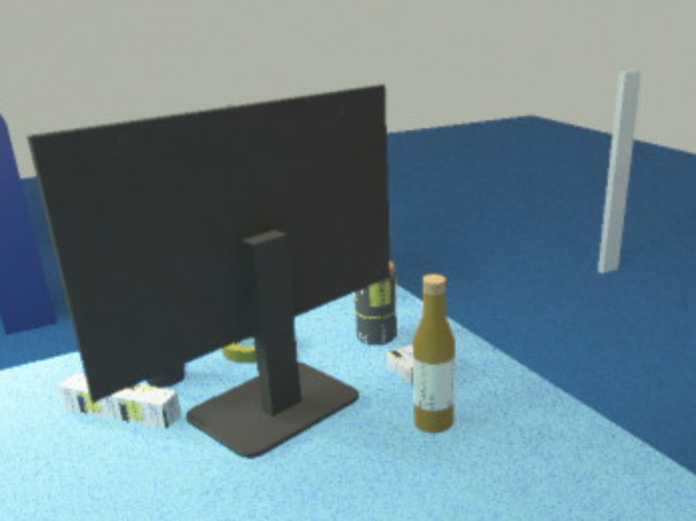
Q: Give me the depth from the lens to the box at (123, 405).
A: Around 108.5 centimeters
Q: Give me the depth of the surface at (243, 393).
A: Around 113.1 centimeters
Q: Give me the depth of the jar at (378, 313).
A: Around 124.2 centimeters
